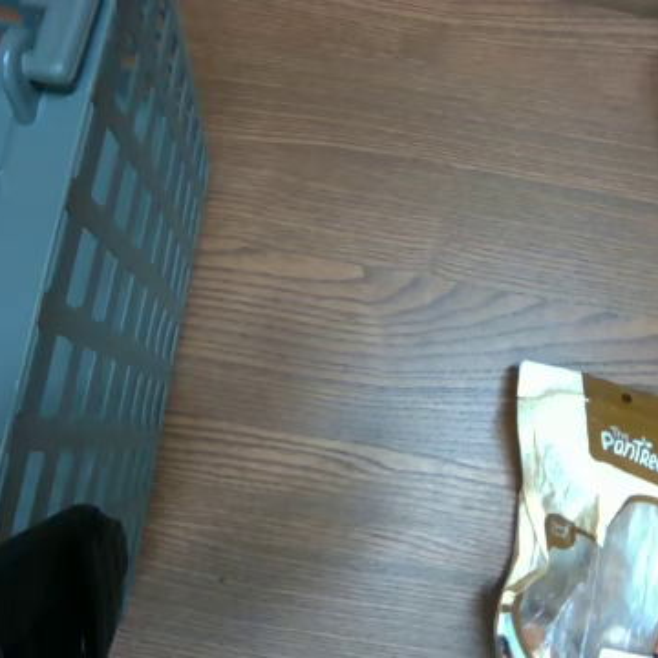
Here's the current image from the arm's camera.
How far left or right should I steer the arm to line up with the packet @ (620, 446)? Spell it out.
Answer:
fourteen centimetres right
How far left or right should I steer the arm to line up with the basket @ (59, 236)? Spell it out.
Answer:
nine centimetres left
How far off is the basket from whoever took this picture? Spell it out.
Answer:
sixteen centimetres
